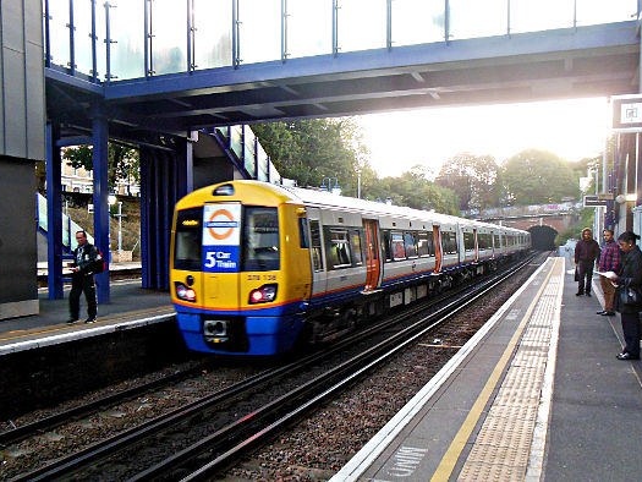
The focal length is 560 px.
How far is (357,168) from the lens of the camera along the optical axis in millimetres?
50038

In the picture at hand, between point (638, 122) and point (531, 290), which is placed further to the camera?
point (531, 290)

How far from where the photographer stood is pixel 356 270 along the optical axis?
33.2ft

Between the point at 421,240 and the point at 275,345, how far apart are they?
8.15 m

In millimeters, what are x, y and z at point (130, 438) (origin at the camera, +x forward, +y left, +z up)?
(5326, 1819, -1882)

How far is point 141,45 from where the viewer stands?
1355 centimetres

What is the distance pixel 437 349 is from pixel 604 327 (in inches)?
125

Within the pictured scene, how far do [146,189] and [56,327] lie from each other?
8431 mm

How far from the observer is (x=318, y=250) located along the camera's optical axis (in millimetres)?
8634

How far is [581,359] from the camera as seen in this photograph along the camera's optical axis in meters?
7.58

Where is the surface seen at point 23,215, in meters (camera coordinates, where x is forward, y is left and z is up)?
(10.88, 5.81, 0.49)

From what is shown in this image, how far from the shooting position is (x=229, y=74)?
1247 centimetres

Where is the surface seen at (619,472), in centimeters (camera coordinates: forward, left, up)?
(397, -208, -162)

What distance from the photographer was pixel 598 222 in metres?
27.7

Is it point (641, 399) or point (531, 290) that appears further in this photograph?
point (531, 290)

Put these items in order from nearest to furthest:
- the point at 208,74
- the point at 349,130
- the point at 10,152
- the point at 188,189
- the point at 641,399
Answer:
the point at 641,399, the point at 10,152, the point at 208,74, the point at 188,189, the point at 349,130

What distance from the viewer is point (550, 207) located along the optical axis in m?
77.2

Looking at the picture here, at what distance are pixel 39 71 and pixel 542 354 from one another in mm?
10574

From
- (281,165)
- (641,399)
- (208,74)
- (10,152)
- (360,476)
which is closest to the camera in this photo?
(360,476)

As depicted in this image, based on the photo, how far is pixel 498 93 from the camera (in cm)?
1399

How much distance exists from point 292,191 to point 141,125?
7837 millimetres

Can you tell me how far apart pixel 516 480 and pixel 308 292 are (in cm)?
472

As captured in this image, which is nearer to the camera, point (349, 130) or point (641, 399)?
point (641, 399)
